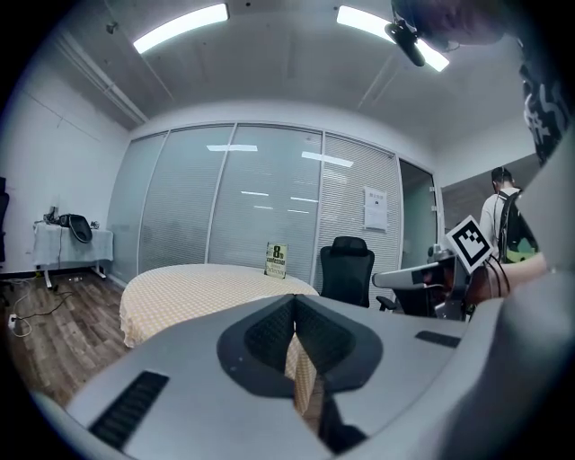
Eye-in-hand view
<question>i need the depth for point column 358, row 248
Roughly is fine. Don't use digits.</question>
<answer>one hundred sixteen centimetres</answer>
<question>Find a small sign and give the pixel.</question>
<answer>column 276, row 260</answer>
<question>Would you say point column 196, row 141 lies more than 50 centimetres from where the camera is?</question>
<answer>yes</answer>
